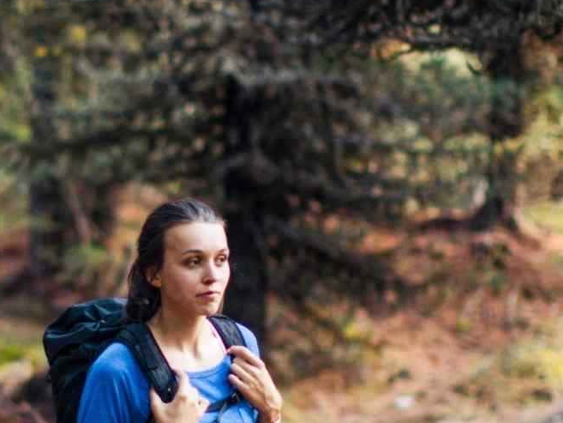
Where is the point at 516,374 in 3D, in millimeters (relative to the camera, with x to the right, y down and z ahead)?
(3746, 2611, 20065)

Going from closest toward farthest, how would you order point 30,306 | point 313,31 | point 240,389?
point 240,389, point 313,31, point 30,306

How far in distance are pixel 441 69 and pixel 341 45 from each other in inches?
218

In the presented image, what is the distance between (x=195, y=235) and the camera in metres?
3.93

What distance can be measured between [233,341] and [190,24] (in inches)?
461

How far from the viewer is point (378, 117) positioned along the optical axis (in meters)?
17.1

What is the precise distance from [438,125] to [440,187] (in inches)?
32.4

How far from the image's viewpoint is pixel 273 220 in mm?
16577

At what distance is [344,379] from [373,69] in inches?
263

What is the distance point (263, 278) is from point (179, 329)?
12578mm

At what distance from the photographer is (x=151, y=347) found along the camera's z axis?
3.83 metres

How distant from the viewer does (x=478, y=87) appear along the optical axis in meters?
14.2

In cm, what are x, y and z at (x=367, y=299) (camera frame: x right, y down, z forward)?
(118, 123, 1727)

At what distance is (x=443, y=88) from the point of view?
51.7 feet

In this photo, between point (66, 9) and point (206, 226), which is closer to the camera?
point (206, 226)

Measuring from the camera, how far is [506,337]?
74.6 ft

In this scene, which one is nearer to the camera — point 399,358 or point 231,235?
point 231,235

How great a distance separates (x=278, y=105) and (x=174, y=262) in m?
12.5

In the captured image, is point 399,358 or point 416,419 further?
point 399,358

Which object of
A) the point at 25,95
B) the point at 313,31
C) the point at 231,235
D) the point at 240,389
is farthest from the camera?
the point at 25,95

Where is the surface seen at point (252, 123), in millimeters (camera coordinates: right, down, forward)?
(-388, -1163, 16253)

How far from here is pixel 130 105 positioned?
1662 cm

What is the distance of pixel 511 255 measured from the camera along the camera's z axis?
82.0ft
